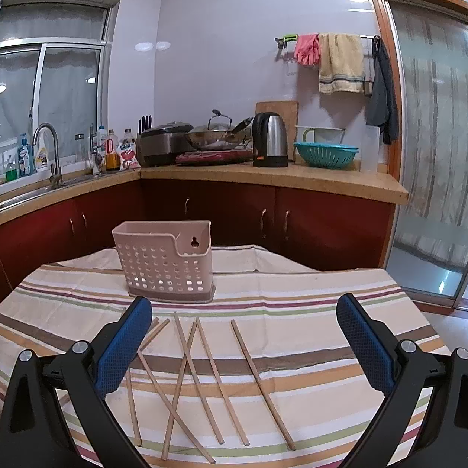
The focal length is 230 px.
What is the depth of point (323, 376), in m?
0.256
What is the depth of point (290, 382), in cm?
25.3
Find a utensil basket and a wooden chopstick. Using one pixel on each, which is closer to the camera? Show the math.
Utensil basket: at (165, 259), depth ≈ 37.8 cm
Wooden chopstick: at (238, 334), depth ≈ 33.8 cm
Depths: 33.8 < 37.8
Closer: wooden chopstick
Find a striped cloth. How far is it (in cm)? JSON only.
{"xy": [281, 304], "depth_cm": 41.2}
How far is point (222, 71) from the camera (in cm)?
119.4
